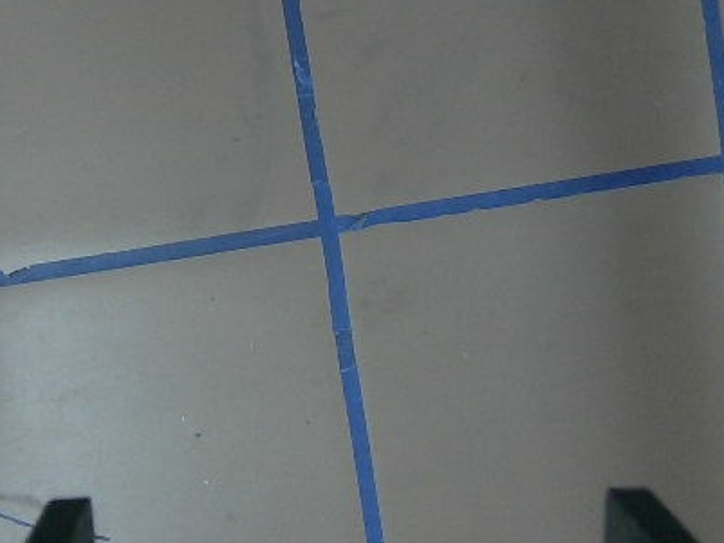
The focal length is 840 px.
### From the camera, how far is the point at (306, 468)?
about 506 mm

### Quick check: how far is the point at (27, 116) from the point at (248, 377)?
about 199 mm

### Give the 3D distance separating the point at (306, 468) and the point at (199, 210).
about 165 mm

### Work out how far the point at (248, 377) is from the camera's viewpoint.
about 495 mm

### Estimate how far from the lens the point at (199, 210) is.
about 480 mm

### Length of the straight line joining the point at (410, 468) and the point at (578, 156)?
about 208 mm

